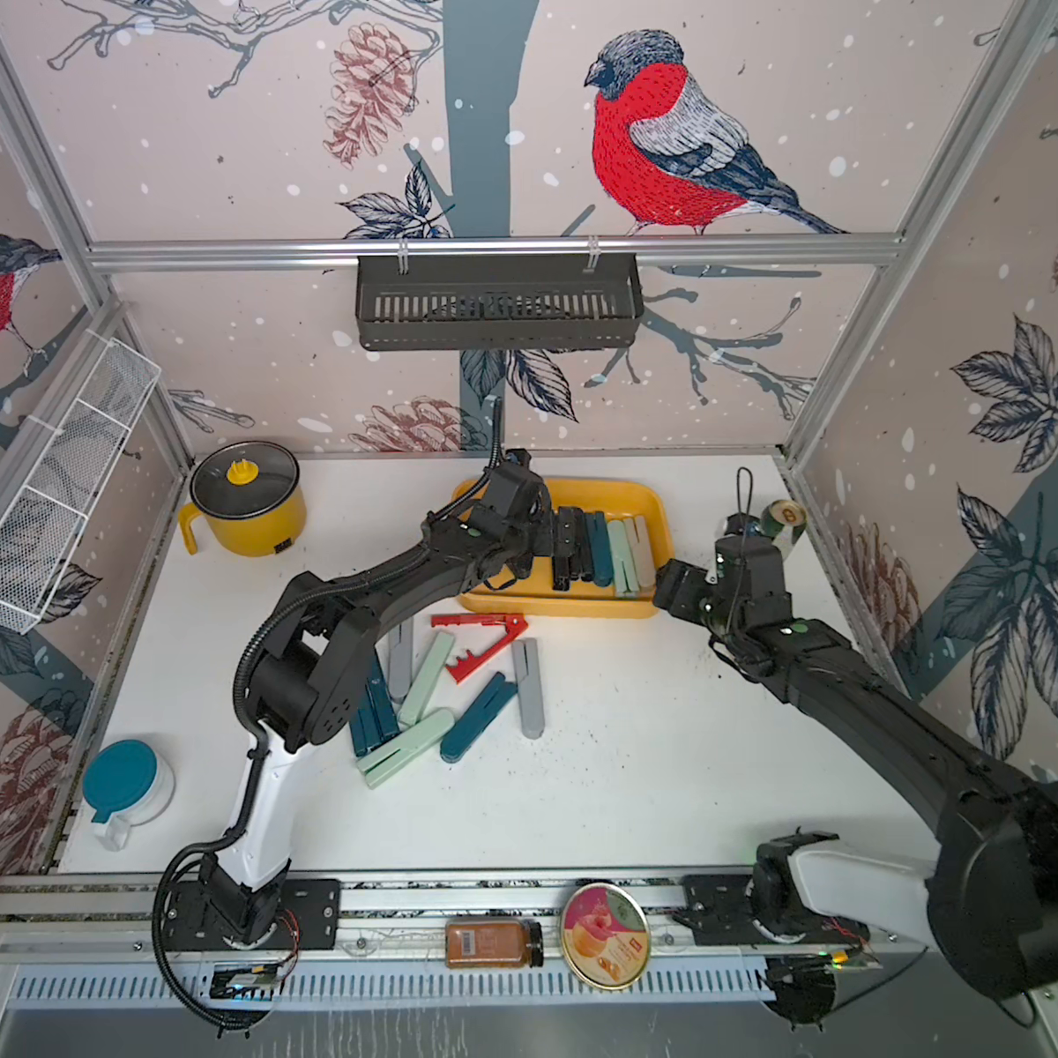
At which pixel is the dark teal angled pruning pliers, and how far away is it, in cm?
(496, 697), 90.3 cm
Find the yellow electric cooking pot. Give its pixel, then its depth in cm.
(252, 503), 110.0 cm
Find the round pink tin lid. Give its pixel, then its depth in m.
(605, 927), 0.706 m
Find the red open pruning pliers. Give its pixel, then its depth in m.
(465, 667), 0.940 m
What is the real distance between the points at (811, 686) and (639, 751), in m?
0.36
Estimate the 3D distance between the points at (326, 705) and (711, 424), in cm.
96.7
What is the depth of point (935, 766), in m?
0.46
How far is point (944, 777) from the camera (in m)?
0.46
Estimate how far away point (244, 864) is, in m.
0.62
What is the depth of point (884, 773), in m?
0.51
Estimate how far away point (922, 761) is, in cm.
47.3
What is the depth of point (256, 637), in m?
0.49
